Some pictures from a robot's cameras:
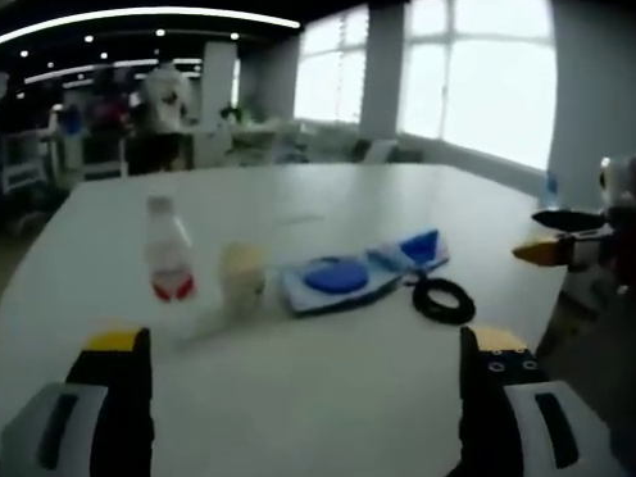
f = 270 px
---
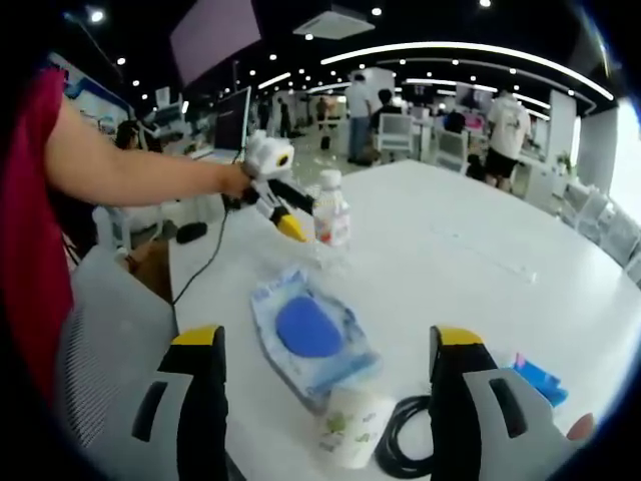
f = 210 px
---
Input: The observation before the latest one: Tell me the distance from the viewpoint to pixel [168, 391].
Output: 213 millimeters
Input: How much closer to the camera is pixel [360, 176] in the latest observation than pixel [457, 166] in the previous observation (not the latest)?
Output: 1518 millimeters
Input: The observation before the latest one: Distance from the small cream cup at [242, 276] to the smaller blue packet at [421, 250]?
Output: 363 millimeters
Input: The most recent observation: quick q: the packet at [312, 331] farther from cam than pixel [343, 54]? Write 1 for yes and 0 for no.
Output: 0
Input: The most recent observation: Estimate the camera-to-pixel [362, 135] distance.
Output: 3264 millimeters
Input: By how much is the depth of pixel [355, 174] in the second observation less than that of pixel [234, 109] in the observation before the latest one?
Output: 2221 millimeters
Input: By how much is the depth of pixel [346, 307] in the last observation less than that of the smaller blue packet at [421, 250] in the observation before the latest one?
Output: 214 millimeters
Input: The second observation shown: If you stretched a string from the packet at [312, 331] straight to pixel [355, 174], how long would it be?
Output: 716 millimeters
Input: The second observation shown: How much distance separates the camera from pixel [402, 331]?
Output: 268 millimeters
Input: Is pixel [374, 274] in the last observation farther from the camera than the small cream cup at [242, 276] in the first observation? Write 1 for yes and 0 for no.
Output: 1
